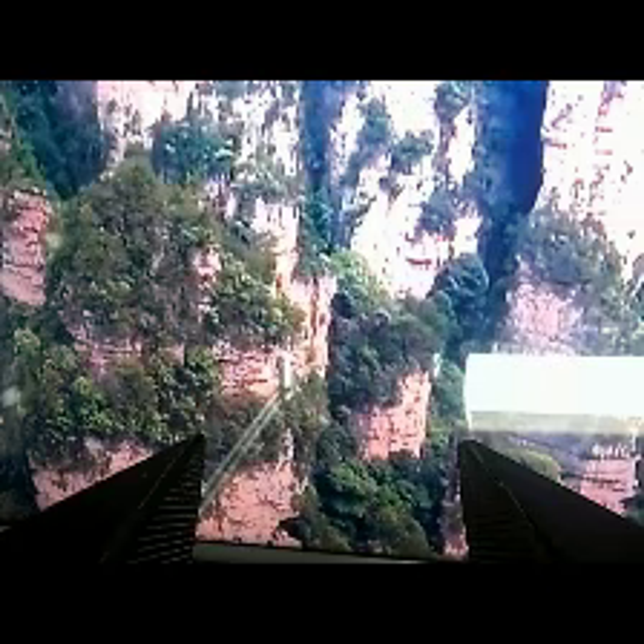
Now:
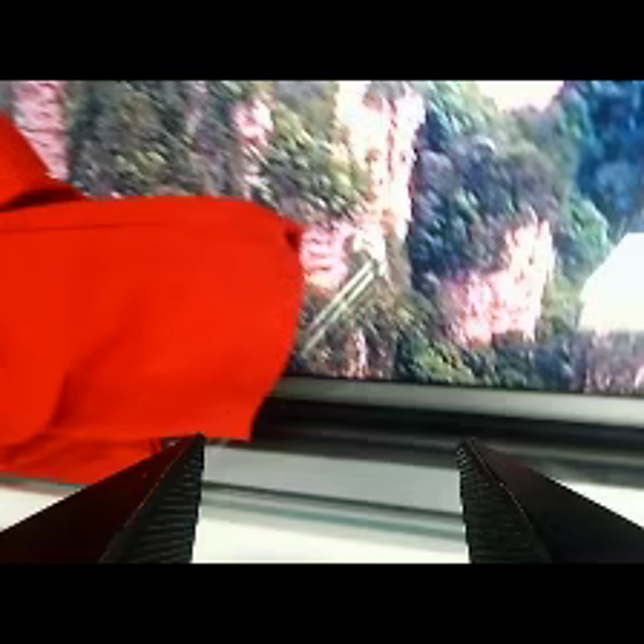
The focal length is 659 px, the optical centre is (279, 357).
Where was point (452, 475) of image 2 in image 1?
hidden
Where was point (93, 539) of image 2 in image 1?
on the gripper
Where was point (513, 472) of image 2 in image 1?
on the gripper
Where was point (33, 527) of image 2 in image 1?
on the gripper
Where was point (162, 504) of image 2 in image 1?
on the gripper
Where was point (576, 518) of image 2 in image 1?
on the gripper
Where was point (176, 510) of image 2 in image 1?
on the gripper
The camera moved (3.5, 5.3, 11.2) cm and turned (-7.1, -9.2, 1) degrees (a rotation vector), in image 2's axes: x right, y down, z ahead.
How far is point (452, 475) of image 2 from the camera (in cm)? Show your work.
Match in image 1: hidden, so can't triangulate
Depth by eye: about 32.4 cm
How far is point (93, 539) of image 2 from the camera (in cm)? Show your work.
Match in image 1: it moves with the camera, so can't triangulate
Depth by eye: about 10.6 cm
